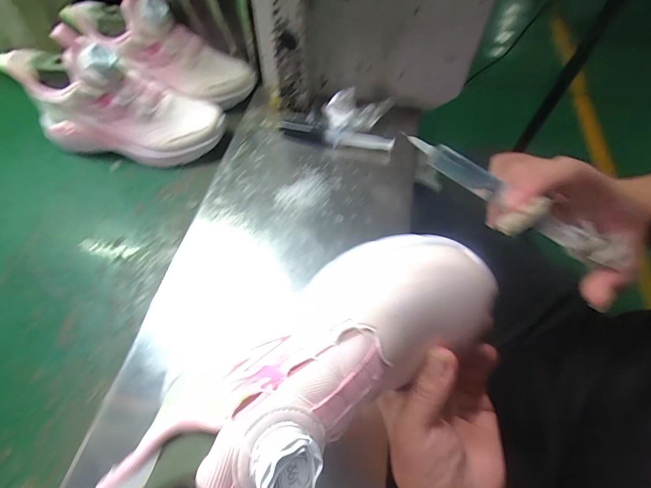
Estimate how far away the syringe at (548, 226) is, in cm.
23.8
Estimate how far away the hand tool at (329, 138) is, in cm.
44.4
